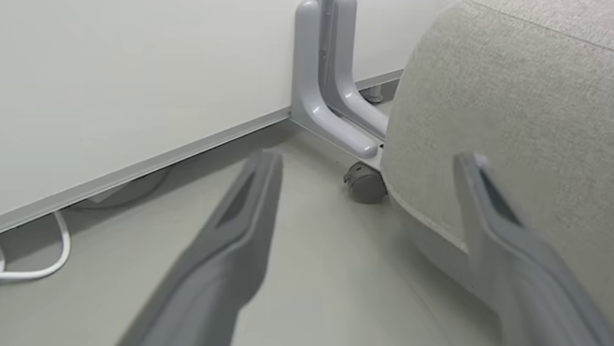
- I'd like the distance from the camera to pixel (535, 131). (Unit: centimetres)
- 32.5cm
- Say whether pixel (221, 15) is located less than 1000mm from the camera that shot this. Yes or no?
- yes
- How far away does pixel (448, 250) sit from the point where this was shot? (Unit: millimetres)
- 456mm
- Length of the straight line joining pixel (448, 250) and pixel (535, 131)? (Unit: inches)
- 6.8in
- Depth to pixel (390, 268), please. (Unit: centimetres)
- 56.2cm
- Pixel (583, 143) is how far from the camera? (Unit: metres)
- 0.300m
